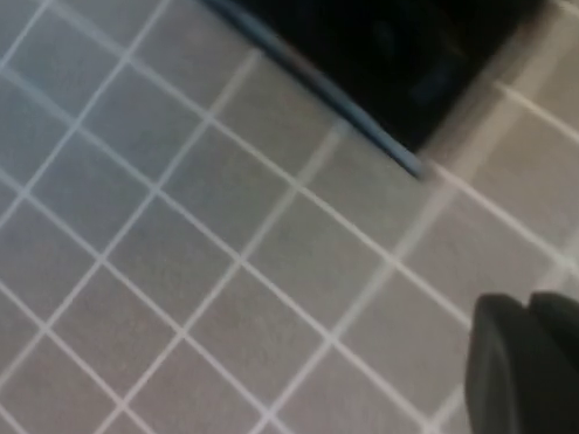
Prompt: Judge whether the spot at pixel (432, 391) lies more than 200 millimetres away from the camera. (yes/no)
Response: Yes

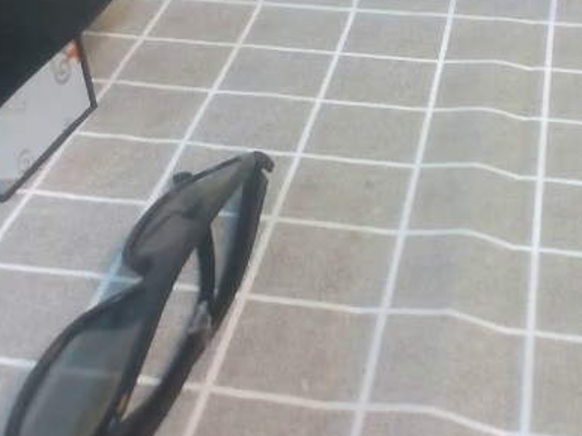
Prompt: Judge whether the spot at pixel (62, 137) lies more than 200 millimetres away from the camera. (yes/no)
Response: Yes

